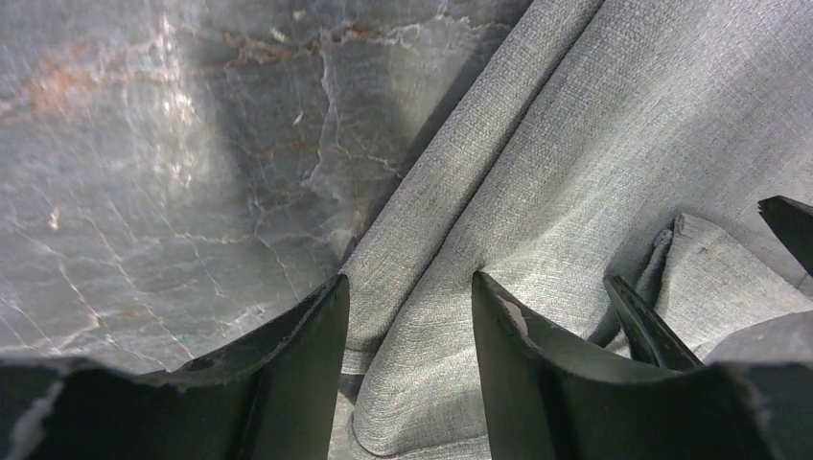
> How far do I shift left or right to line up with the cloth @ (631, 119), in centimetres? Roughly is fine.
8 right
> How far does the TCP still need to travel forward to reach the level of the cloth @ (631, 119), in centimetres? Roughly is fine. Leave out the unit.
4
